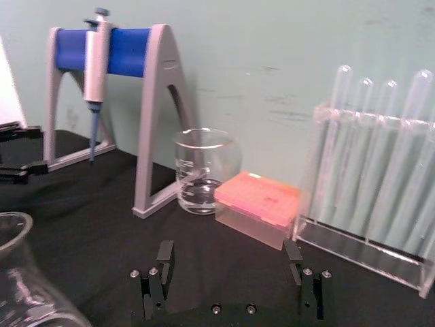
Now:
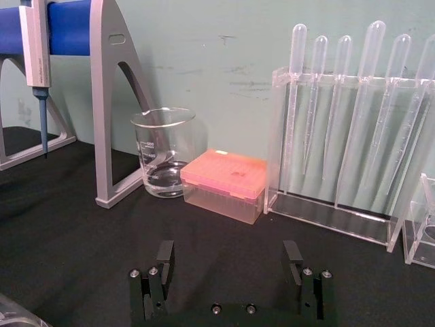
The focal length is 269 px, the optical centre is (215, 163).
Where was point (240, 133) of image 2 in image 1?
[275, 159]
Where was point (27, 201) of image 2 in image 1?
[71, 203]
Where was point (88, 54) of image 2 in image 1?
[141, 76]
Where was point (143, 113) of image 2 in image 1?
[184, 132]
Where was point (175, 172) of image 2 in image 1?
[208, 189]
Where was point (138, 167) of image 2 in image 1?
[174, 181]
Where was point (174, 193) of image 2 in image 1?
[205, 210]
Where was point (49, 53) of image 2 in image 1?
[107, 72]
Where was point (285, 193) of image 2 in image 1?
[315, 222]
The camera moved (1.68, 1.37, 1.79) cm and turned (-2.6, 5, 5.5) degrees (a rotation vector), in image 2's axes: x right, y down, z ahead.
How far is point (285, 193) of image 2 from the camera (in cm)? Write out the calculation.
Same point in image 1: (315, 222)
Lens distortion: small
Without the rotation = (315, 222) rotated by (2.6, -5, -5.5) degrees = (293, 199)
Disparity in x = 293 - 285 = 8 px, too small to triangulate
Depth by eye ~ 40.2 cm
